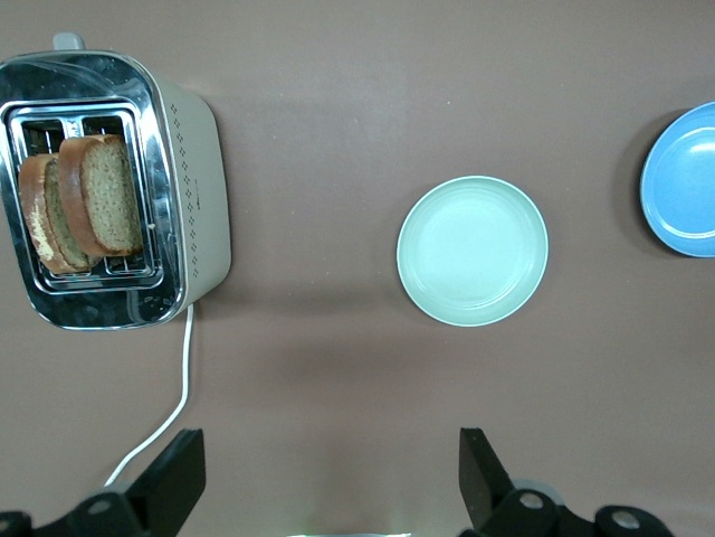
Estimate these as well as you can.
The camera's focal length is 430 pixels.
Which is the more faraway one, point (37,58) or point (677,425)?
=> Point (677,425).
Which is the more faraway one, point (666,227) or point (528,506)?
=> Point (666,227).
camera to point (339,289) distance pls
Answer in inches.
=> About 23.4 inches.
What is the true 3D distance from point (590,73) to point (37,58), in inches?
=> About 23.6 inches.
Where along the depth axis is point (416,340), counting from the camera, in inches?
=> About 24.0 inches.
Tell me the distance from the viewpoint to point (590,73). Answer in inches.
=> About 21.5 inches.
